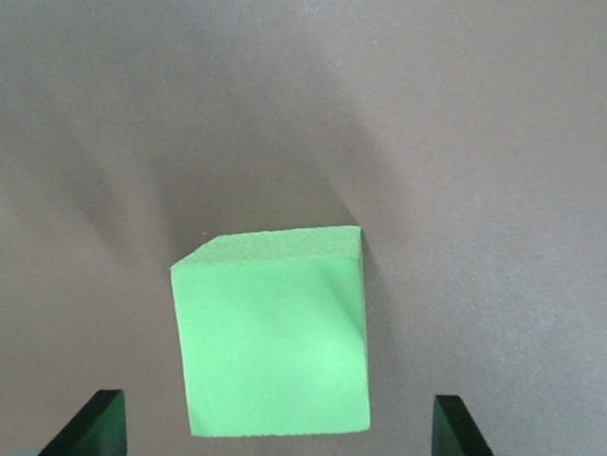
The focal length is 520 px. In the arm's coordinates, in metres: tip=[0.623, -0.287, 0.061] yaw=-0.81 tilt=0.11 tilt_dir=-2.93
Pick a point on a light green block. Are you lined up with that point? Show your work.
Light green block: at (271, 331)
Where the gripper would land: (282, 412)
Gap right in the picture ~ -0.003 m
Gap up in the picture ~ 0.028 m
Picture right, in the arm's axes = (cos(yaw), sin(yaw)) = (cos(-0.81), sin(-0.81)) = (0.689, -0.724)
Picture up, in the arm's axes = (-sin(yaw), cos(yaw)) = (0.724, 0.689)
Move = gap right * picture right + gap up * picture up = -0.003 * (0.689, -0.724) + 0.028 * (0.724, 0.689) = (0.018, 0.021) m
New position = tip + move = (0.623, -0.287) + (0.018, 0.021) = (0.641, -0.266) m
Distance to move = sqrt(0.018**2 + 0.021**2) = 0.028 m
Lined up (within 0.02 m)? 0.028 >= 0.02, so no
